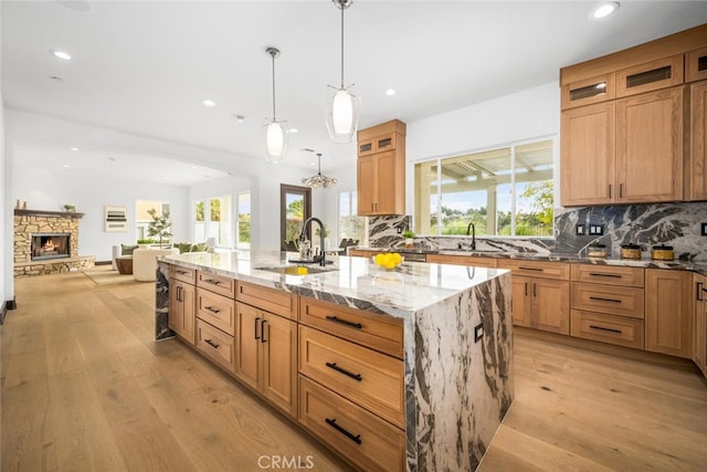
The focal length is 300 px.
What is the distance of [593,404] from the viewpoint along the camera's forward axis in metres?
1.99

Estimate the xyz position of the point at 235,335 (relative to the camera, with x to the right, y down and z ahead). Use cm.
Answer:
(-83, 70, 212)

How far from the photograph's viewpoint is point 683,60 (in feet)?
8.69

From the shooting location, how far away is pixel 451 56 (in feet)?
9.87

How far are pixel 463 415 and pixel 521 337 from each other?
231 centimetres

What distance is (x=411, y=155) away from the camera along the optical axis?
4855 mm

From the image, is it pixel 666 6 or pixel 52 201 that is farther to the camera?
pixel 52 201

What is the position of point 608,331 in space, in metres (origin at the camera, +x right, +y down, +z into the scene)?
(2.31, 0.86, 2.74)

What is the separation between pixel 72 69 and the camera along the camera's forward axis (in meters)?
3.22

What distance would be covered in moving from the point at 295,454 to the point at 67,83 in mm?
4641

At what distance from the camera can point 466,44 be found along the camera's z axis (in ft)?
9.21

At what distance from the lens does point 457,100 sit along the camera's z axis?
13.1 ft

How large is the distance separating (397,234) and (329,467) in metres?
3.83

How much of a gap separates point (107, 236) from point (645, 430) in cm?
1260

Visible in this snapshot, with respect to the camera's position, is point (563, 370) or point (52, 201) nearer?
point (563, 370)

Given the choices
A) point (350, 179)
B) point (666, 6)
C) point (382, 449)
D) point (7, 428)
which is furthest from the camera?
point (350, 179)

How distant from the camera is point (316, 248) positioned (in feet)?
8.38

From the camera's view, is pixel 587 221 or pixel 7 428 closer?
pixel 7 428

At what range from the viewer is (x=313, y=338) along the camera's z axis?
60.1 inches

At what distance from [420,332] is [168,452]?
1487 millimetres

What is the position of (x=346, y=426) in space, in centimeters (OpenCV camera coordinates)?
(-3, 86, 137)

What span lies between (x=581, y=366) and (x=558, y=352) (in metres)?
0.30

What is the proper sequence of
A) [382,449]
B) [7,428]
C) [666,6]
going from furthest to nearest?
[666,6]
[7,428]
[382,449]
